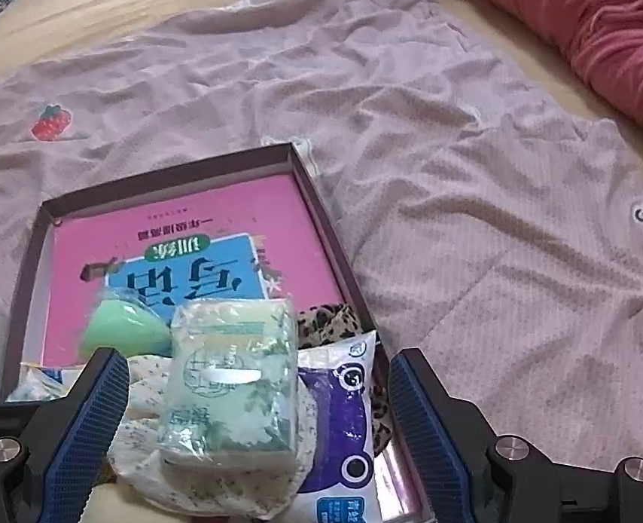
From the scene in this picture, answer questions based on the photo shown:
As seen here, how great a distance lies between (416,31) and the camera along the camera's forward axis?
57.2 cm

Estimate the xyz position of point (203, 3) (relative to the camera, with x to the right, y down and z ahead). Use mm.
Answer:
(-212, -487, 761)

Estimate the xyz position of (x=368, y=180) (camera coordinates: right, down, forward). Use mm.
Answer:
(37, -62, 356)

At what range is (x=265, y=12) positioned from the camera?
1.992 feet

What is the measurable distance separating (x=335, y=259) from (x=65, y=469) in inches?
9.62

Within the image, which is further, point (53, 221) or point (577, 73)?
point (577, 73)

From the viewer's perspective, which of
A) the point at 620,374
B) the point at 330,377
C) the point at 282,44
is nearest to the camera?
the point at 330,377

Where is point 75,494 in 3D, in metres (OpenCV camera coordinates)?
(-0.048, 0.049, 0.077)

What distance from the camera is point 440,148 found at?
387 mm

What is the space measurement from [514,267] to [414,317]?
82 millimetres

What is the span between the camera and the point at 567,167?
0.35 meters

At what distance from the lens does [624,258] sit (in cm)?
29.2

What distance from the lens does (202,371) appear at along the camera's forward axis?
0.18m

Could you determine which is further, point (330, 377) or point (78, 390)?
point (330, 377)

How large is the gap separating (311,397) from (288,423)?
3.6cm

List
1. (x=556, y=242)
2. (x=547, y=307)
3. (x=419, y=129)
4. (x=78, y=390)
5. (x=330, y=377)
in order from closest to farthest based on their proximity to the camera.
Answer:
(x=78, y=390)
(x=330, y=377)
(x=547, y=307)
(x=556, y=242)
(x=419, y=129)

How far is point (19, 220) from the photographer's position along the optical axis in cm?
37.9

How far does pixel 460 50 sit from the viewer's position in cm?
53.7

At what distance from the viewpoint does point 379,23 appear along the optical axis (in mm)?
578

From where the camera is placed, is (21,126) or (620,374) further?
(21,126)

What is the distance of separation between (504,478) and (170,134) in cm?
45.0

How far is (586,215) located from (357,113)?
0.23 metres

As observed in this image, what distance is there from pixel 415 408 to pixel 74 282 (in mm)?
299
